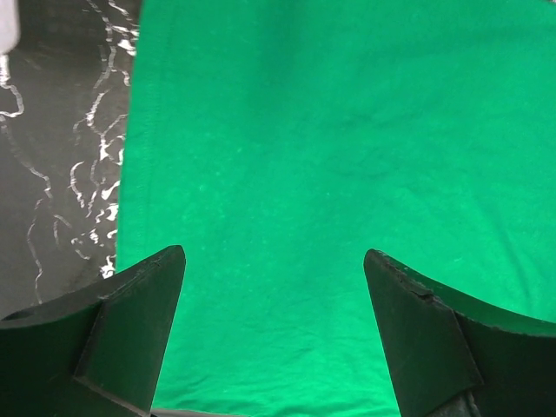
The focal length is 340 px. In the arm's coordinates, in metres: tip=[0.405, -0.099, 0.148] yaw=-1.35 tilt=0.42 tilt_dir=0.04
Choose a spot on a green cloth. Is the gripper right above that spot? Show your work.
Green cloth: pixel (307, 134)
Where the gripper would land: (263, 163)
Offset right in the image: about 0.034 m
Offset up in the image: about 0.023 m
Image right, in the arm's axes = (cos(yaw), sin(yaw)) = (cos(-1.35), sin(-1.35)) = (0.219, -0.976)
Image up, in the arm's axes = (-sin(yaw), cos(yaw)) = (0.976, 0.219)
Move = offset right * image right + offset up * image up = 0.034 * (0.219, -0.976) + 0.023 * (0.976, 0.219) = (0.030, -0.028) m
Target = tip + move = (0.405, -0.099) + (0.030, -0.028) = (0.435, -0.127) m
Distance to move = sqrt(0.030^2 + (-0.028)^2) = 0.041 m
Lined up (within 0.02 m)? 0.041 >= 0.02, so no
